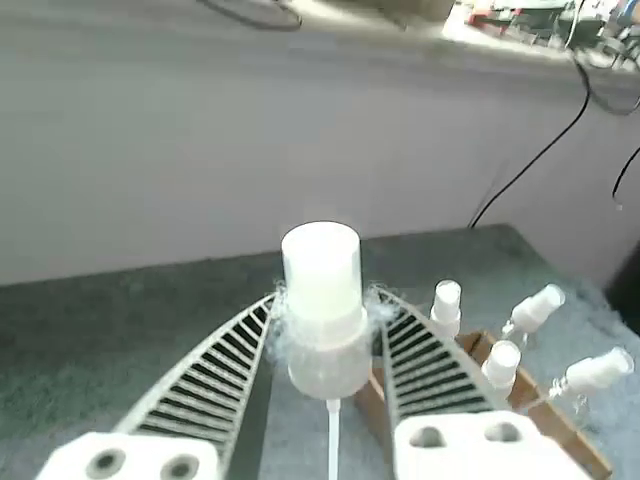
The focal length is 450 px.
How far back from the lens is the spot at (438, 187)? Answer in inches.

About 24.8 inches.

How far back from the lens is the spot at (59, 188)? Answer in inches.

About 15.7 inches.

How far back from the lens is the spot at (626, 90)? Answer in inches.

About 25.2 inches.

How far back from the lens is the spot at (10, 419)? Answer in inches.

About 13.3 inches.

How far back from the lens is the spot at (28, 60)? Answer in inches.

About 13.1 inches.

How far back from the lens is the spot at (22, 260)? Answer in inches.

About 16.6 inches.

